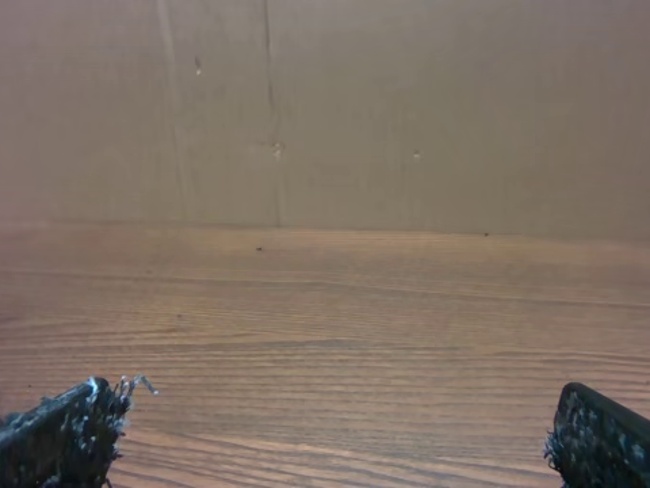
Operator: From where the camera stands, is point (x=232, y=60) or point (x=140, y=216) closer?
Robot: point (x=232, y=60)
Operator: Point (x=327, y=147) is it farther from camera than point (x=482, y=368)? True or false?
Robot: true
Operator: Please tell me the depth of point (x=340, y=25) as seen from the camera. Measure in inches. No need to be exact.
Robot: 21
